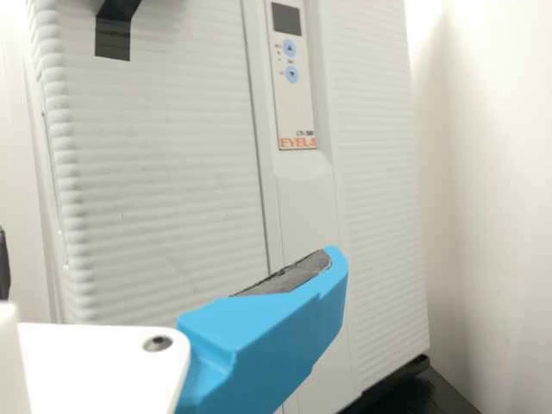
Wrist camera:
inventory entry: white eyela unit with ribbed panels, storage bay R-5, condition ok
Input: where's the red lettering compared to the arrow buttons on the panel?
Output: below them
Input: How far does the point at (x=266, y=109) lie from the point of view of this shot? Use a full sentence.
Output: The point at (x=266, y=109) is at a depth of 22.3 cm.
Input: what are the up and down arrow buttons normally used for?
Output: they're normally used to raise or lower a setting.
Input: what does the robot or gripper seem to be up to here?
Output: maybe approaching a white appliance
Input: Work out how far the black strap located at (x=113, y=43) is from the camera's viewpoint. Use a full sentence.
Output: The black strap located at (x=113, y=43) is at a depth of 17.5 cm.
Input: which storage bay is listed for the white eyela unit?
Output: it's listed in storage bay R-5.
